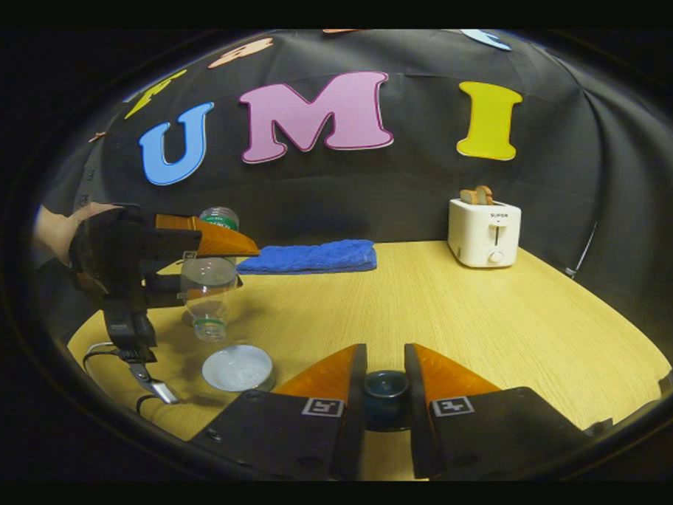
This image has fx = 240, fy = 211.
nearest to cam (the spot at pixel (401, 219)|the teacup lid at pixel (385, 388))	teacup lid at pixel (385, 388)
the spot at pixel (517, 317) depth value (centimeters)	26.5
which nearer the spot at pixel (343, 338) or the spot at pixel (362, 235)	spot at pixel (343, 338)
